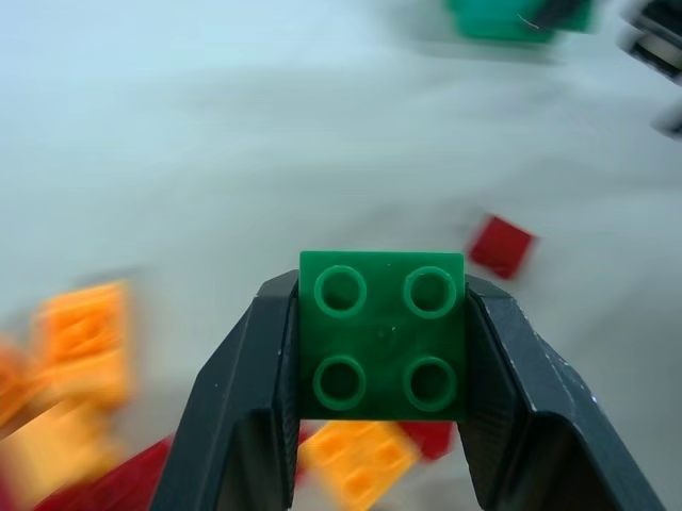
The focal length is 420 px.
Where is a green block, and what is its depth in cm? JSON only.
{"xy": [382, 353], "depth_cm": 7.7}
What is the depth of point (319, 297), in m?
0.078
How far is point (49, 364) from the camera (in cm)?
18.1
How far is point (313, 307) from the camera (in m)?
0.080
